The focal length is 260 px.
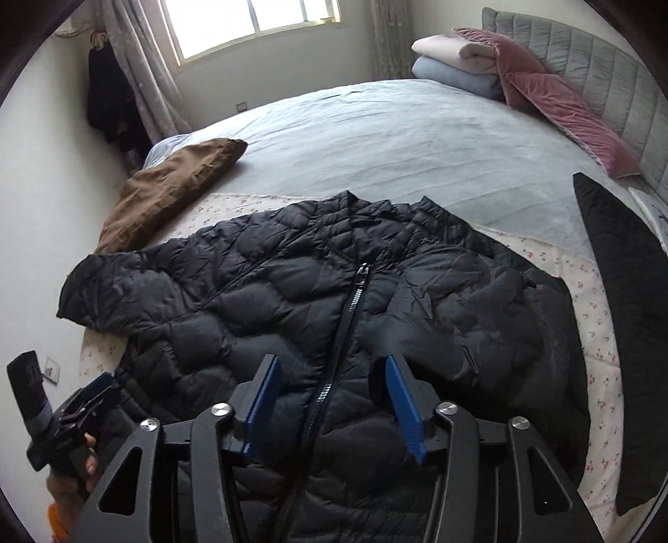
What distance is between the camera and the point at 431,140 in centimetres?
50.9

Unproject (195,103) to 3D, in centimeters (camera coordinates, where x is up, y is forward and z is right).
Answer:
(139.9, 131.6, -102.5)

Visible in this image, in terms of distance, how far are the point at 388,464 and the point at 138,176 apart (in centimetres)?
83.5

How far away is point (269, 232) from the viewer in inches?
12.93

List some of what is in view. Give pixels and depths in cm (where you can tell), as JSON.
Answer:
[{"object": "stacked pillows", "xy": [500, 71]}, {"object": "black cloth", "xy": [617, 293]}, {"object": "brown garment", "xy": [167, 192], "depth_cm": 45.6}, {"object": "black jacket", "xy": [292, 318], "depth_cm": 25.3}, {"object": "bed", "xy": [417, 138], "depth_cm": 51.7}]

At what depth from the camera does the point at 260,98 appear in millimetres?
1487

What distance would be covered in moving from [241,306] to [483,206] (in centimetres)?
39.2

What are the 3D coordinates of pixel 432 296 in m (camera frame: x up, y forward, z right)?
(-0.004, 0.217, 0.087)

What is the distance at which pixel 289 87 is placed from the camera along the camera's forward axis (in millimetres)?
1479

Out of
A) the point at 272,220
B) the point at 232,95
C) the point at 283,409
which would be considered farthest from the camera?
the point at 232,95

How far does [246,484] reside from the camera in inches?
6.69

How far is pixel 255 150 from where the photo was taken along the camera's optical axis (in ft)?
1.911

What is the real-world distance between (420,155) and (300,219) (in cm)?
32.4

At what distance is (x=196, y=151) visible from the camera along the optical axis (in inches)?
21.95

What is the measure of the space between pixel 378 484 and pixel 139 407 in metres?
0.263

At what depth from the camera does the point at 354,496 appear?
0.535 feet

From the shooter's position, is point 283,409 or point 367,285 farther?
point 367,285

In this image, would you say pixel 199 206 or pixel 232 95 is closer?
pixel 199 206
